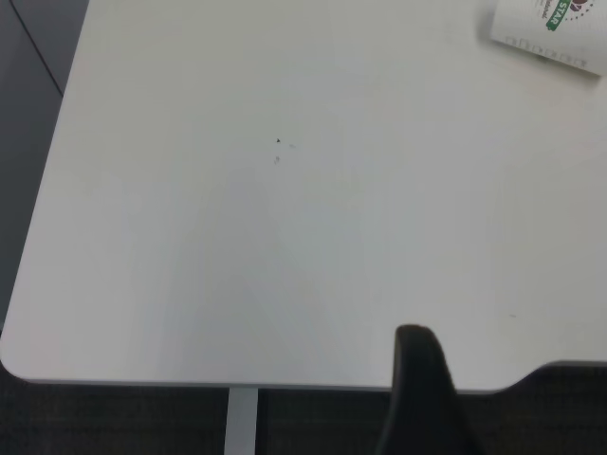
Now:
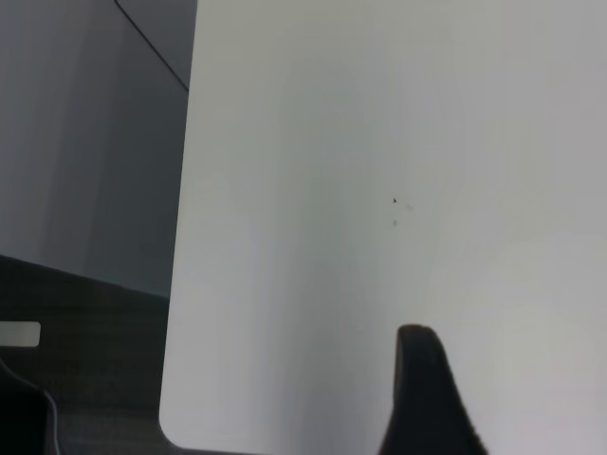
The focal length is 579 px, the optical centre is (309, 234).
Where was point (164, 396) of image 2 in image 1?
[9, 322]
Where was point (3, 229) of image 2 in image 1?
out of view
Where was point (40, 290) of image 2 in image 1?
out of view
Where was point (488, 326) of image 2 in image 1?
[367, 249]
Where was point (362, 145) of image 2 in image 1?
[251, 92]
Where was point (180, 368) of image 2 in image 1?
[33, 293]
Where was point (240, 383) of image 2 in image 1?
[102, 307]
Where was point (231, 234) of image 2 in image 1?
[109, 163]
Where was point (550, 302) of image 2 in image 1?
[424, 228]
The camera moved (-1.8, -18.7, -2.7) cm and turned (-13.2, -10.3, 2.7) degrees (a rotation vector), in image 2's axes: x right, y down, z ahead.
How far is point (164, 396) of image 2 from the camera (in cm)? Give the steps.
Same point in image 1: (9, 322)
Lens distortion: small
Without the rotation = (9, 322) rotated by (13.2, 10.3, -2.7) degrees = (135, 197)
Disparity in y = 197 - 396 = -199 px
Pixels from centre = 197 - 234 = -37 px
Depth = (focal length * move down - pixels from centre * move ahead) / disparity = (579 * (-18.7) - (-37) * (-2.7)) / (-199) = (-10827.3 - 99.9) / (-199) = -10927.2 / (-199) = 54.9 cm
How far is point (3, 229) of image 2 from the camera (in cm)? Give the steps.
Same point in image 1: out of view, so can't triangulate
Estimated depth ~ 73.6 cm
